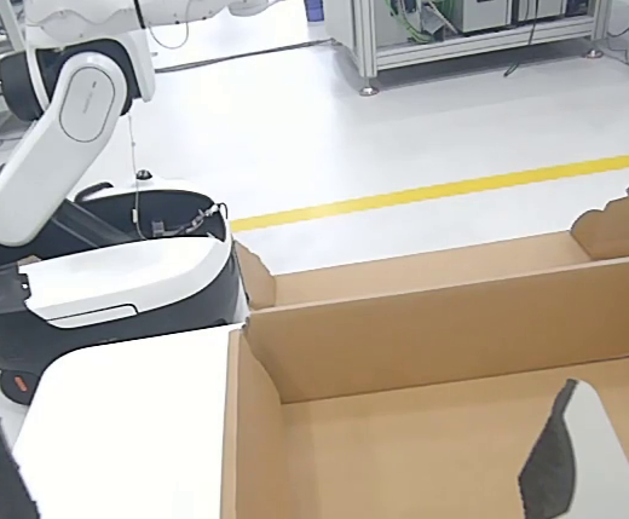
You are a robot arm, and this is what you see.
What's the length of the vector from the spot at [55, 282] to the spot at [466, 38]? (in m)
=> 2.49
Could you check which is nearer to the camera, the spot at [68, 231] or the spot at [450, 443]?
=> spot at [450, 443]
Please determine how far apart the spot at [450, 443] and the spot at [68, 231] are. (in m)
=> 1.31
how far away is the spot at [465, 416] from the camera in this shot
(in m)
=> 0.35
Please report the distance between the lens and the spot at [595, 317]. (in m)
=> 0.37
